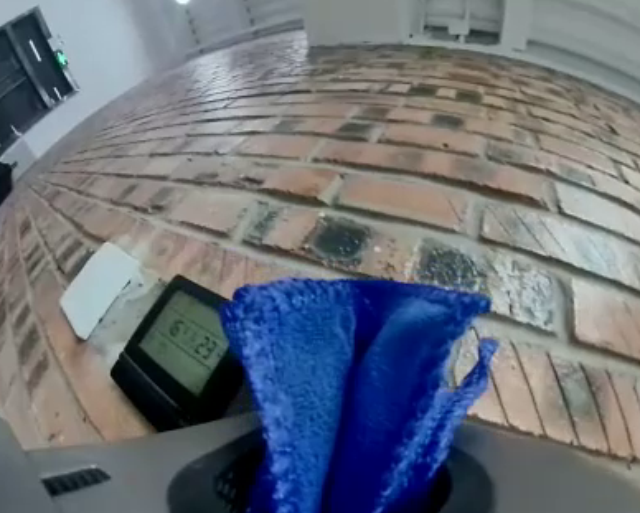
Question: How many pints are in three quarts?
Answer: There are six pints in three quarts.

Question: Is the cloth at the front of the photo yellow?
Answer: No, the cloth is blue.

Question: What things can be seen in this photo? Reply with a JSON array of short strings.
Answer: ["blue cloth", "brick wall", "black device with a digital display", "white plate on the bricks", "dark framed object on the white wall", "grey surface with a vent"]

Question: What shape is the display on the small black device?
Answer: The display is rectangular.

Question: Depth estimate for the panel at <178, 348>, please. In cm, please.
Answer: Around 13.4 cm.

